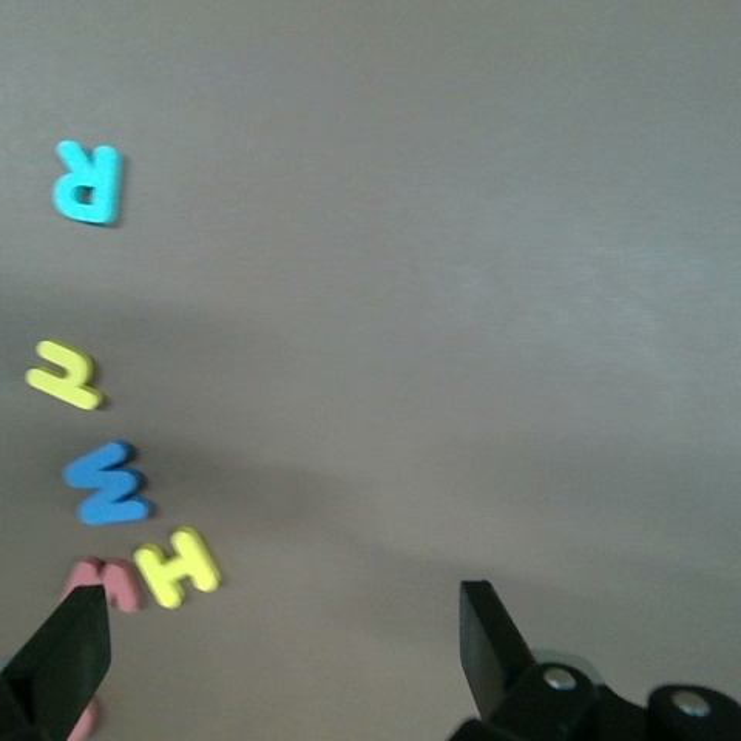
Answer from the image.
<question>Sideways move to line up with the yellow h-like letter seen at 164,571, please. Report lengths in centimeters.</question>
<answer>I'd say 6.5 centimeters left.</answer>
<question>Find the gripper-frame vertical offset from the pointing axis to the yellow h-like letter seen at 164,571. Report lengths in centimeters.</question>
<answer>Move the gripper 5.1 centimeters down.</answer>
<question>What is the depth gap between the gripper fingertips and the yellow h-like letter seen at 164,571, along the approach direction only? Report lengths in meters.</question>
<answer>0.120 meters from the fingertips.</answer>
